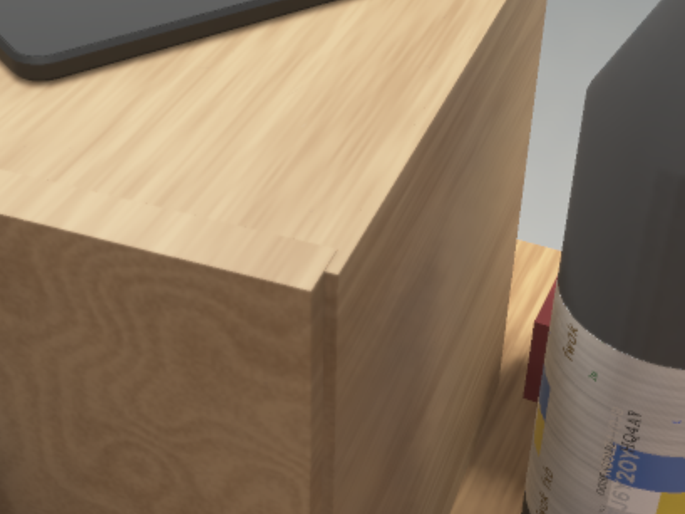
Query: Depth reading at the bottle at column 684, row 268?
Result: 15.2 inches
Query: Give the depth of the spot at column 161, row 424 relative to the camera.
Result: 12.7 inches
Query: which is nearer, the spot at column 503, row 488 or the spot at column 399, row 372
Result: the spot at column 399, row 372
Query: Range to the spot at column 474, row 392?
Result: 21.6 inches
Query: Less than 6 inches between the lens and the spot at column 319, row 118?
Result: no
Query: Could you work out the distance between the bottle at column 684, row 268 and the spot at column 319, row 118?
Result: 5.3 inches
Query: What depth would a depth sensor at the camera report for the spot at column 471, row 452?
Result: 23.0 inches
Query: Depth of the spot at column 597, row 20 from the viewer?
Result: 92.3 inches
